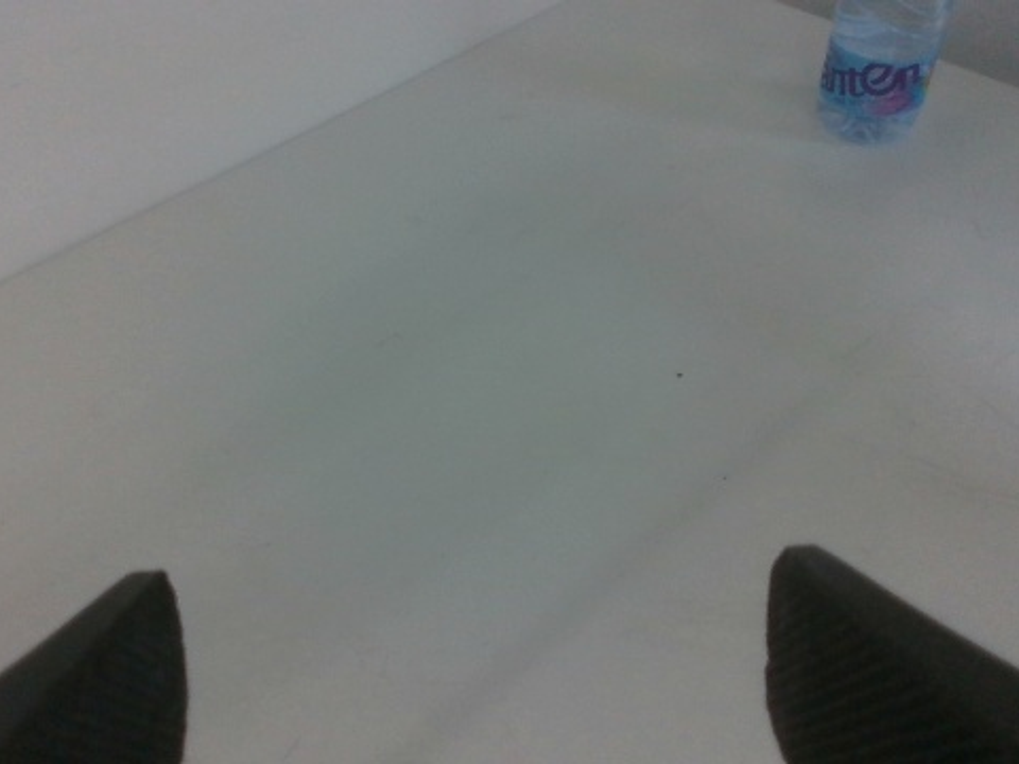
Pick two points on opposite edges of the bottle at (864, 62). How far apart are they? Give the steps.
Actual span ≈ 5.8 cm
Endpoints: (828, 55), (928, 76)
Span in pixels = √((928 − 828)² + (76 − 55)²) = 102 px
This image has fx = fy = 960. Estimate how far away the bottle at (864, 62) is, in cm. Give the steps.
Depth = focal length × actual span / span in pixels = 960 × 5.8 / 102 = 54.6 cm
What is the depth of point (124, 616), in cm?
9.8
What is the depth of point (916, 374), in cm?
47.1
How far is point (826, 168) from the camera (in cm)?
59.5
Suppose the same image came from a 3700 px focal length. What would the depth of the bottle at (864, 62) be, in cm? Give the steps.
Depth = focal length × actual span / span in pixels = 3700 × 5.8 / 102 = 210.4 cm
